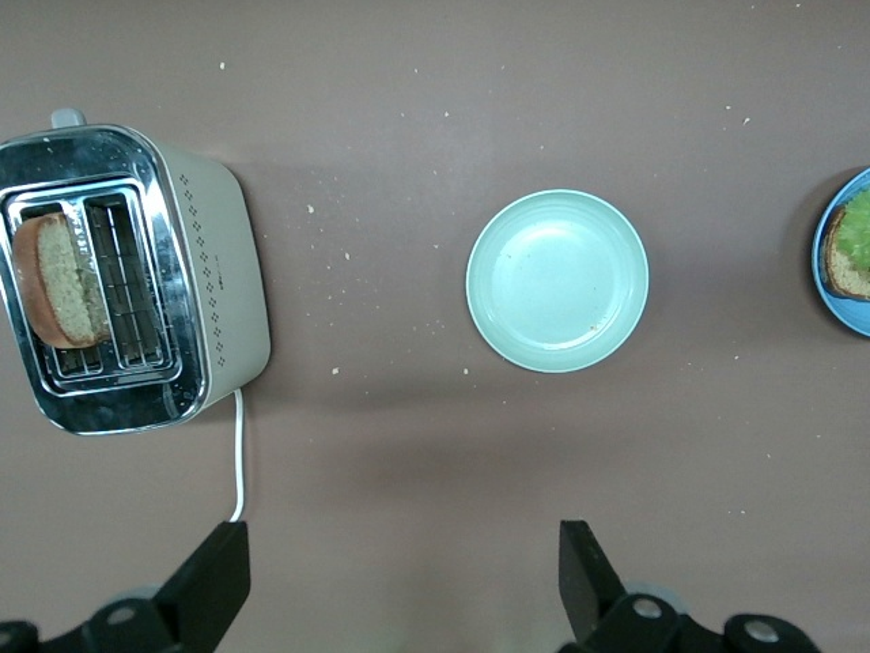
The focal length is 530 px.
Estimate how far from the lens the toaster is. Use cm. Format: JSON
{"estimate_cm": 47.7}

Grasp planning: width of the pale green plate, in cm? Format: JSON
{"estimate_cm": 19.9}

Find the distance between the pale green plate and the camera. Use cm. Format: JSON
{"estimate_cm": 58.8}

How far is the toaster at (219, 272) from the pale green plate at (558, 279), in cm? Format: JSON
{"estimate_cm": 35.0}

